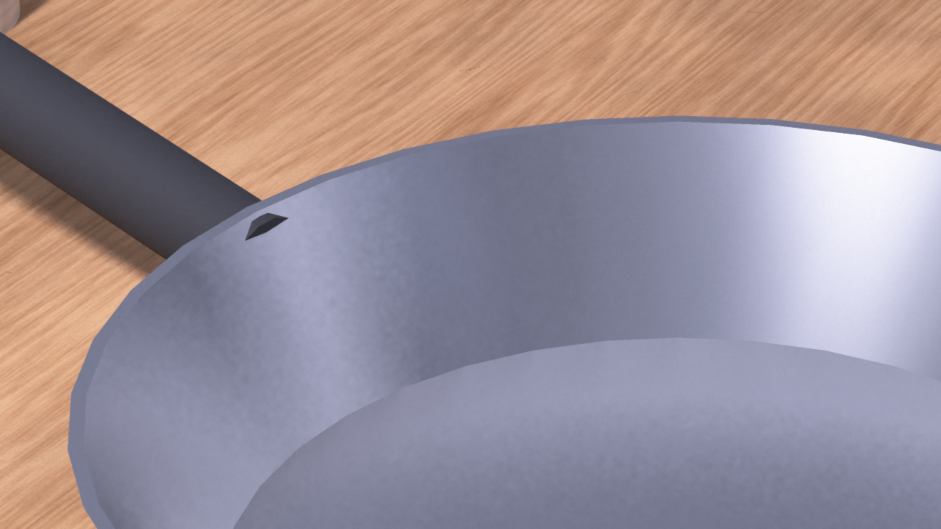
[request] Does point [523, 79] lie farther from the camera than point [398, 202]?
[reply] yes
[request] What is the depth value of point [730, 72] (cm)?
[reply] 95.4
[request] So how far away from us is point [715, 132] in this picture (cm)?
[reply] 82.9
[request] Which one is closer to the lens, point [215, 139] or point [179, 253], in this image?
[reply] point [179, 253]
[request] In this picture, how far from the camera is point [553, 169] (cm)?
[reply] 82.7
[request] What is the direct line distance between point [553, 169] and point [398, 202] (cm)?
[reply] 3.7
